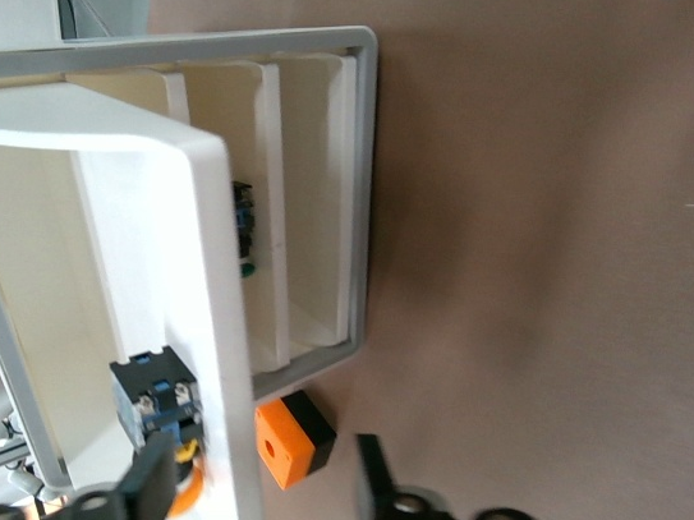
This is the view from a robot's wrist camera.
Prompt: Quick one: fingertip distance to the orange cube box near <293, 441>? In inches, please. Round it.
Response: 16 in

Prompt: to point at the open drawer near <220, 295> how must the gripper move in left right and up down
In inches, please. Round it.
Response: Left: 1 in, up: 2 in

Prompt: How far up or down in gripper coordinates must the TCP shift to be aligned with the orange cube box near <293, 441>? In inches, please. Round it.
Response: Down: 6 in

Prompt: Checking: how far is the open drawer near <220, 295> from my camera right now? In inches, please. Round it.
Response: 7 in

